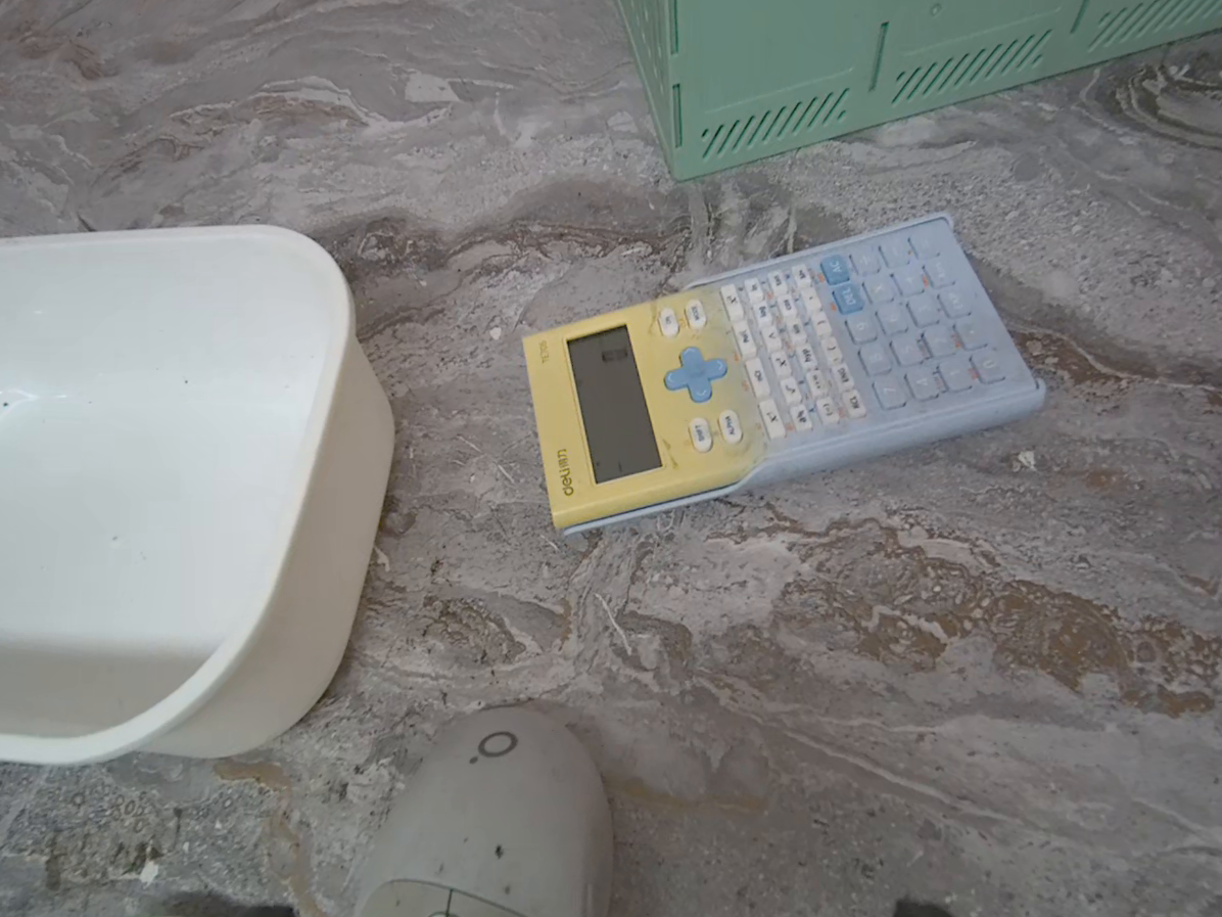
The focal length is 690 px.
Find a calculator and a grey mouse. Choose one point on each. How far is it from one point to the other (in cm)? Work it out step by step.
Calculator: pixel (817, 360), depth ≈ 23.8 cm
Grey mouse: pixel (484, 883), depth ≈ 16.9 cm
Offset across the image ≈ 17.3 cm
Depth offset = 23.8 - 16.9 = 6.9 cm
Straight-line distance = √(offset across the image² + depth offset²) = √(17.3² + 6.9²) = 18.6 cm
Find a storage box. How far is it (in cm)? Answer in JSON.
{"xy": [791, 44], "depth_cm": 26.1}
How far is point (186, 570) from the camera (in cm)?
26.4
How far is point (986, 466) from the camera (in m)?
0.23
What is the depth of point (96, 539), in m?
0.28
